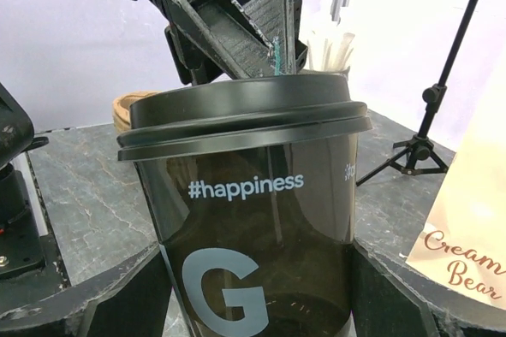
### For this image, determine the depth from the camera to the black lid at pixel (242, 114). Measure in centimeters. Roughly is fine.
approximately 9 cm

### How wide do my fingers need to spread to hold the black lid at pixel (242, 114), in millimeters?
approximately 18 mm

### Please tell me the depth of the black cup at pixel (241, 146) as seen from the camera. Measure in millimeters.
approximately 93 mm

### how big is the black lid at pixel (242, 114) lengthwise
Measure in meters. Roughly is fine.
approximately 0.06 m

